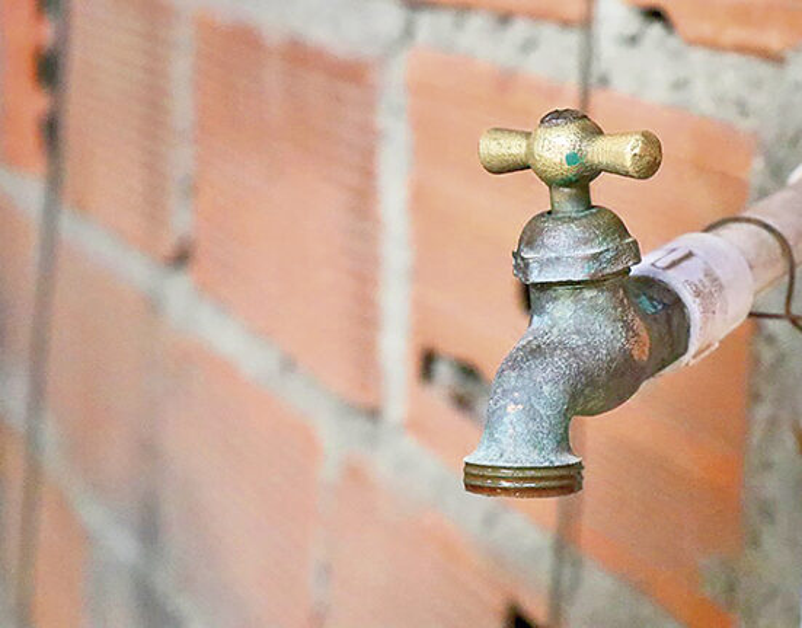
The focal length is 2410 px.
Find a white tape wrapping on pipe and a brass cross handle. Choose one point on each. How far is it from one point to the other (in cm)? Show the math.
White tape wrapping on pipe: pixel (703, 287), depth ≈ 62.0 cm
Brass cross handle: pixel (569, 155), depth ≈ 58.6 cm
Offset across the image ≈ 4.9 cm
Depth offset = 62.0 - 58.6 = 3.4 cm
Total distance = sqrt(offset across the image^2 + depth offset^2) = sqrt(4.9^2 + 3.4^2) = 6.0 cm
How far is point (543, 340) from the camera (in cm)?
60.1
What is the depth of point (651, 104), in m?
0.77
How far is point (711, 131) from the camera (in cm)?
74.2
